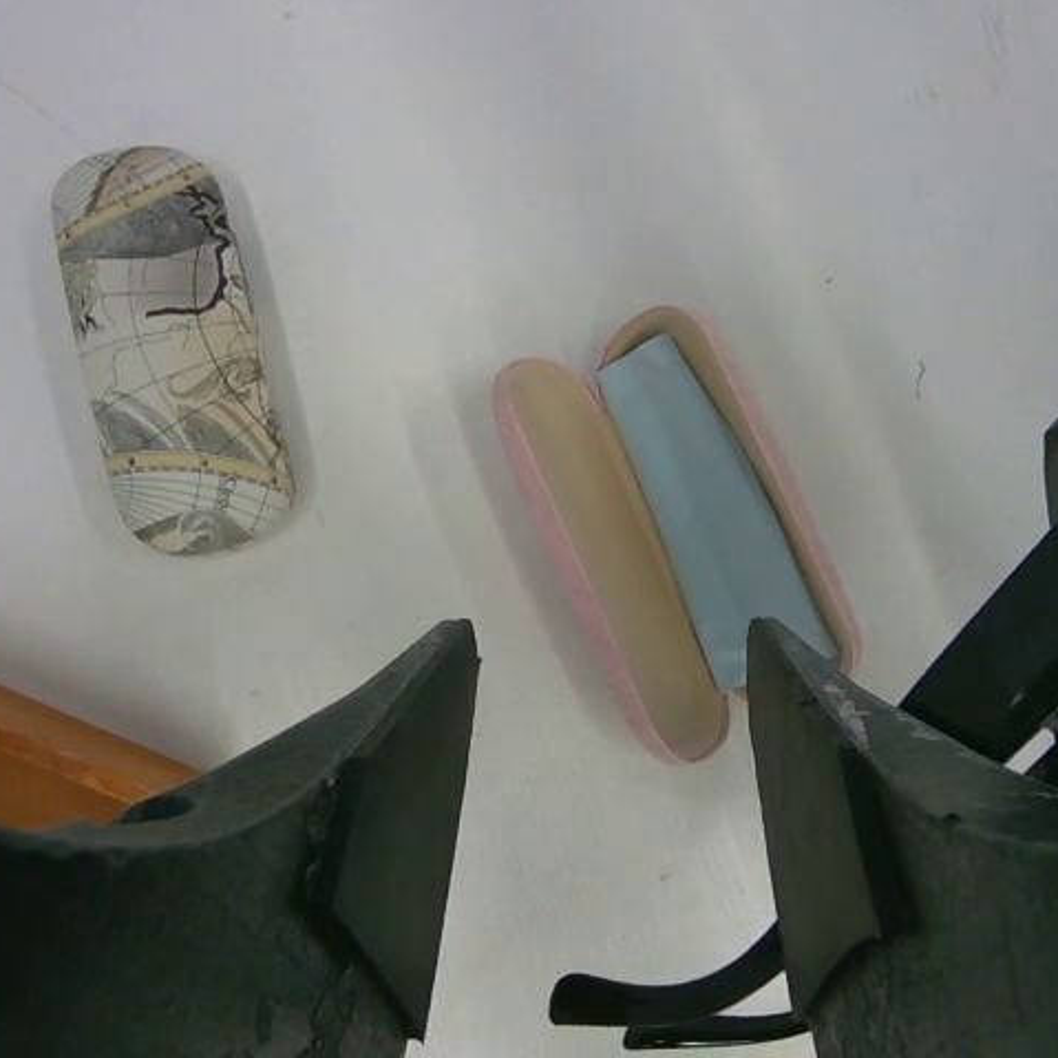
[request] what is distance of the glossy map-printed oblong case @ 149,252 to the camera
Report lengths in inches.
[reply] 12.2 in
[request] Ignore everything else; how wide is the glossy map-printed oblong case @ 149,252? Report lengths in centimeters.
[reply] 5.9 cm
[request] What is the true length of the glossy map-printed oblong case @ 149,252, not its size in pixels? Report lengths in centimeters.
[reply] 15.5 cm
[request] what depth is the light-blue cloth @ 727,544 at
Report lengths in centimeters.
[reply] 32.8 cm
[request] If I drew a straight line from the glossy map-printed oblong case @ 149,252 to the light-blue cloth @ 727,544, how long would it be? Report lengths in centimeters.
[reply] 23.7 cm
